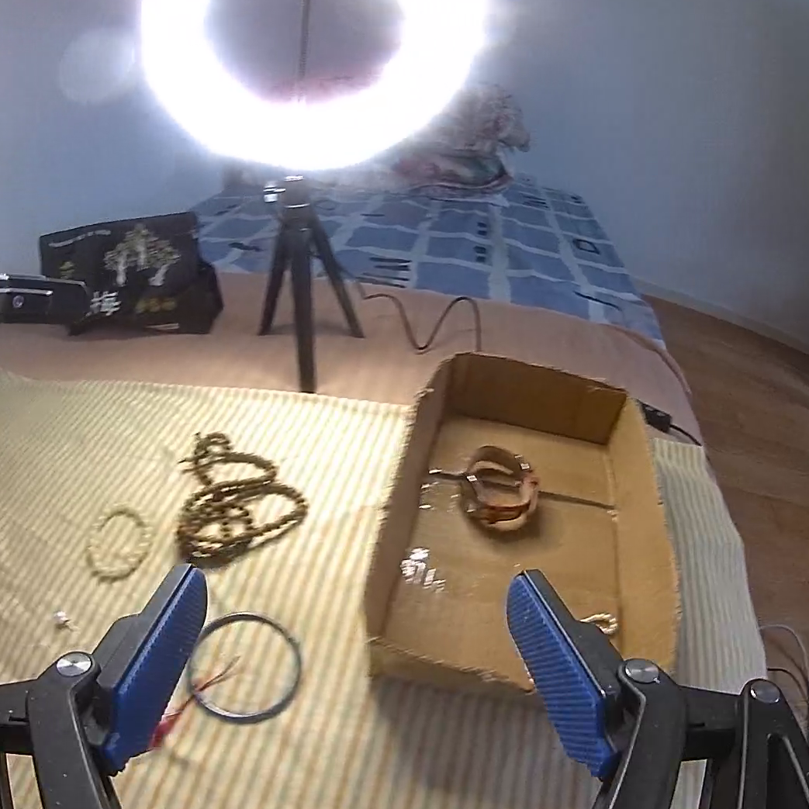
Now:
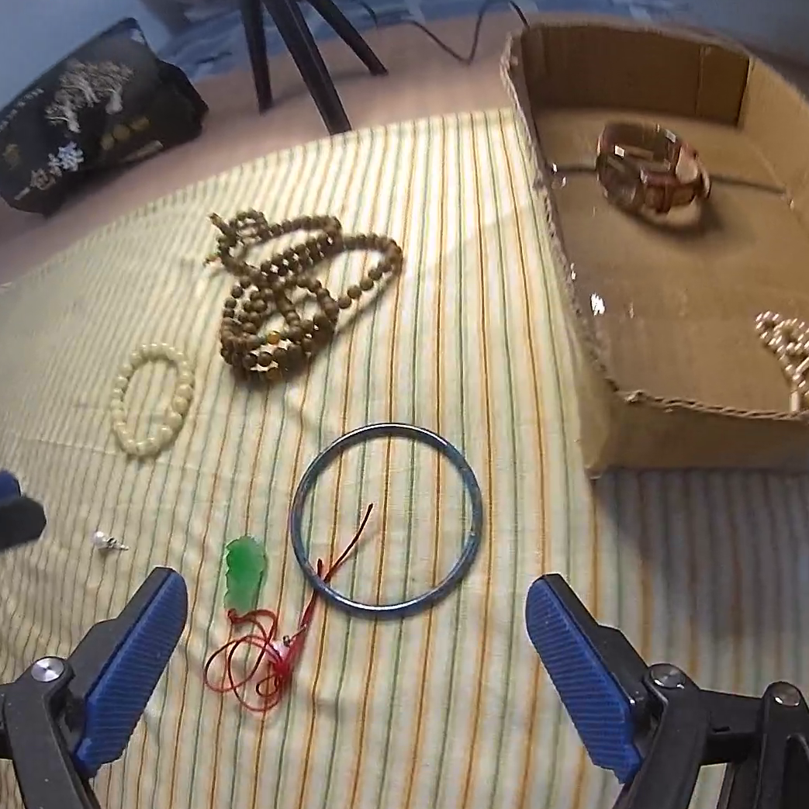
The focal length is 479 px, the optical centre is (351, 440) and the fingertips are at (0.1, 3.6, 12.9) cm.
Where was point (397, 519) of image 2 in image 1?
[251, 669]
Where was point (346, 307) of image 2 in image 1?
[260, 535]
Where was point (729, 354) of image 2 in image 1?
[491, 627]
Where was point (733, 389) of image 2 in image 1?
[481, 650]
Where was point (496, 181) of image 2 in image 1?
[389, 471]
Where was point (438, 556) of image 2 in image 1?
[268, 696]
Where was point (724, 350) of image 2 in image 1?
[489, 624]
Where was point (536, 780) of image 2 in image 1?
out of view
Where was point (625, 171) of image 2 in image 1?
[472, 491]
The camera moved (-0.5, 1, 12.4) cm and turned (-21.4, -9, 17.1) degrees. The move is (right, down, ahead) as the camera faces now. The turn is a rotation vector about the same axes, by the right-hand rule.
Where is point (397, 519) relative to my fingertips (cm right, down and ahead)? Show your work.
In image 1: (251, 669)
Lens distortion: too large to triangulate
Estimated depth ≈ 16.7 cm
Right of the camera = (x - centre x) · depth / focal length = (397 - 351) · 16.7 / 479 = 1.6 cm
Down from the camera = (y - centre y) · depth / focal length = (519 - 440) · 16.7 / 479 = 2.8 cm
From the fingertips = (right, down, depth) - fingertips = (1.6, 2.8, 16.7) - (0.1, 3.6, 12.9) = (1.5, -0.8, 3.8) cm
Would closing now pinch that exact spot? no
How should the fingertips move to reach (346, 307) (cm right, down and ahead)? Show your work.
In image 1: (260, 535)
Lens distortion: too large to triangulate
Estimated depth ≈ 20.2 cm
Right of the camera ≈ -0.2 cm
Down from the camera ≈ -5.8 cm
From the fingertips = (right, down, depth) - fingertips = (-0.2, -5.8, 20.2) - (0.1, 3.6, 12.9) = (-0.3, -9.4, 7.3) cm
Would closing now pinch that exact spot? no
